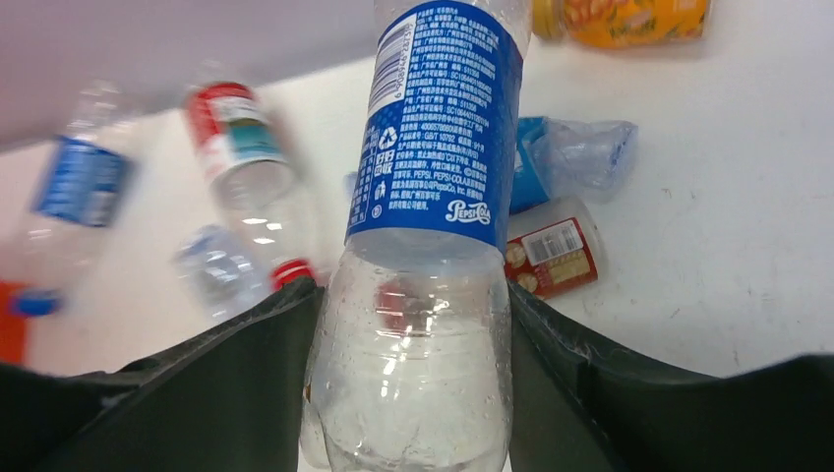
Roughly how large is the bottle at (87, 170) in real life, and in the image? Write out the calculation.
Real span ≈ 23.1 cm
Edges: (27, 316), (121, 92)
Span in the image = √((121 - 27)² + (316 - 92)²) = 243 px
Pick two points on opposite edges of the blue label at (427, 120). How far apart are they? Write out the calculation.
Real span ≈ 4.4 cm
Edges: (369, 115), (515, 129)
Span in the image = √((515 - 369)² + (129 - 115)²) = 147 px
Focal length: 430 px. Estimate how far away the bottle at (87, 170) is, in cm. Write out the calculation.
Distance from the camera = focal length × real span / span in the image = 430 × 23.1 / 243 = 40.9 cm
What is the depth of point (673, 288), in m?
0.27
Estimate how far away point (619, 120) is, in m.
0.31
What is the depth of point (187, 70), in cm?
40.5
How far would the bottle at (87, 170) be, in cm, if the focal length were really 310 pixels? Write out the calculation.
Distance from the camera = focal length × real span / span in the image = 310 × 23.1 / 243 = 29.5 cm
